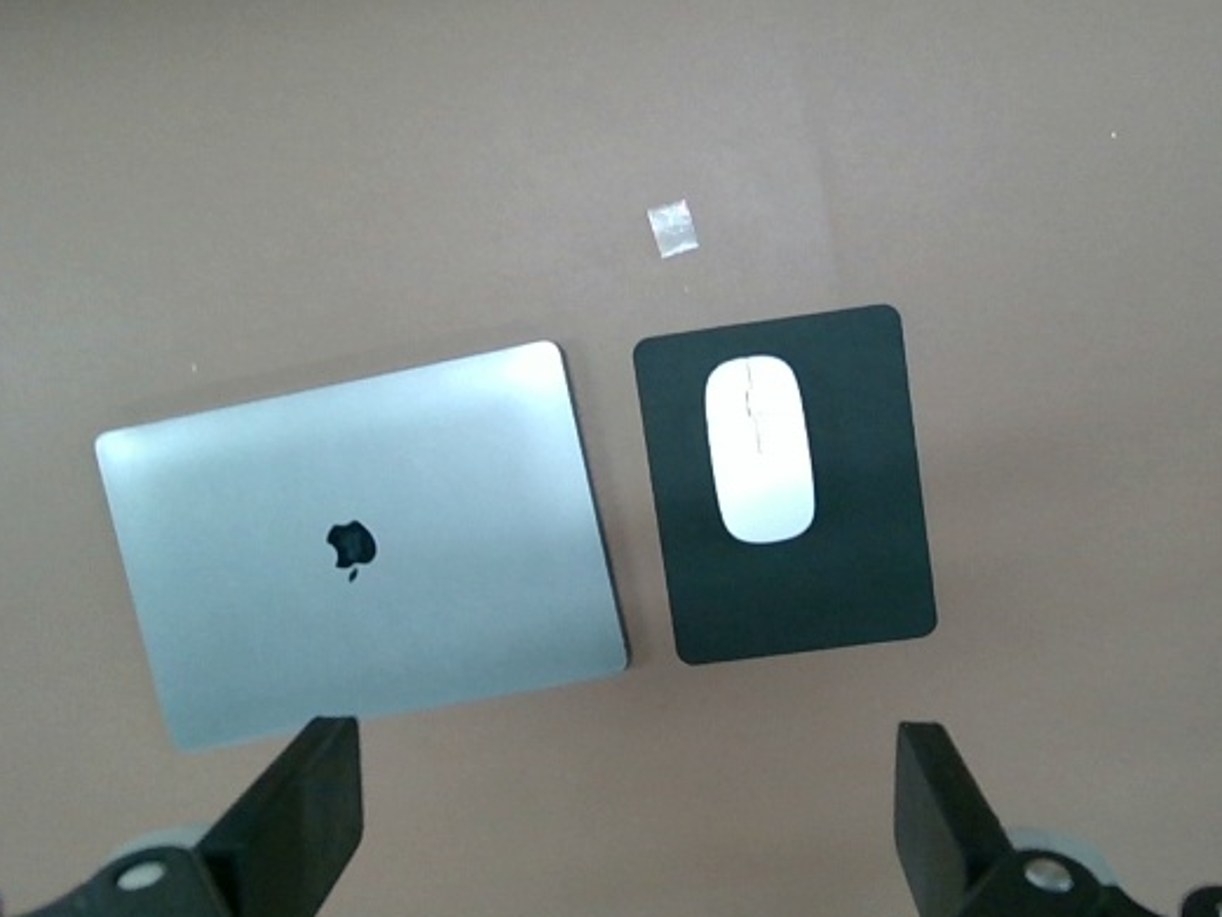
Which edge of the photo, right or left, is the laptop nearer to?
1. right 2. left
-> 2.
If this photo were flipped left-to-right, on which side would the laptop appear, left or right?
1. right 2. left
-> 1.
Which would you need a smaller bag to carry, the mouse or the laptop?
1. the mouse 2. the laptop
-> 1.
If I'm setting the mouse down, will it need more room than the laptop?
1. yes 2. no
-> 2.
